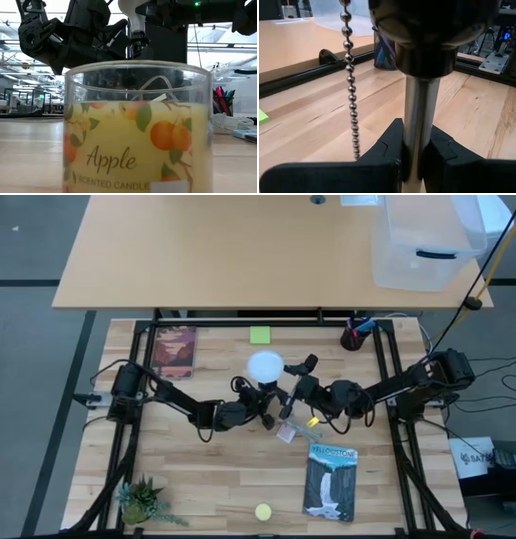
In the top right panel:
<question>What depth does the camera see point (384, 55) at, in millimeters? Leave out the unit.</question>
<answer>442</answer>
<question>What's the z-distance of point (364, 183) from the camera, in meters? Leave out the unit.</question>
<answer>0.036</answer>
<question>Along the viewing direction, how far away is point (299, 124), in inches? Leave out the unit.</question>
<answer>11.5</answer>
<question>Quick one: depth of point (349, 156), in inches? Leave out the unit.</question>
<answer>9.5</answer>
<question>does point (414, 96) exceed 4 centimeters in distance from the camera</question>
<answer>yes</answer>
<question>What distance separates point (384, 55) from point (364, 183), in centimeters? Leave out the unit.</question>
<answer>42.4</answer>
